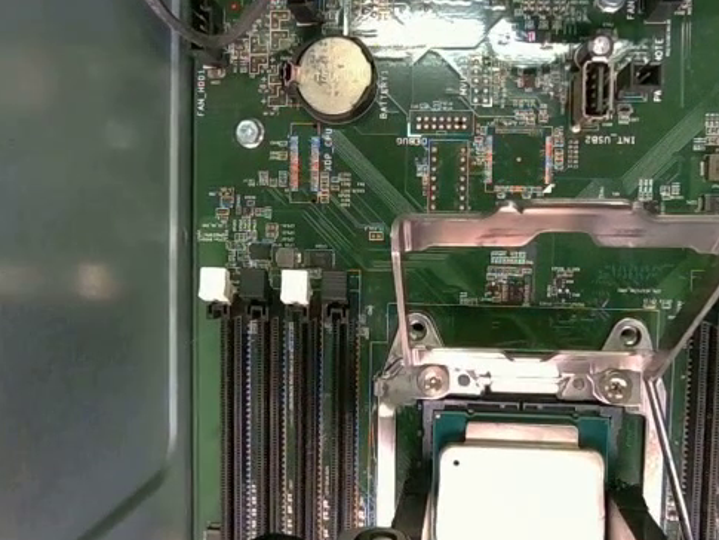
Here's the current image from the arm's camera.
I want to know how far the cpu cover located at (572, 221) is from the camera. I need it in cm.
8.9
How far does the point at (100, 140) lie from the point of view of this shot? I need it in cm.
12.7
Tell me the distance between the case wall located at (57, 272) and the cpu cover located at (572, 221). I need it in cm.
9.4
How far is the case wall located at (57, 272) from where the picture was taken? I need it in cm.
11.4
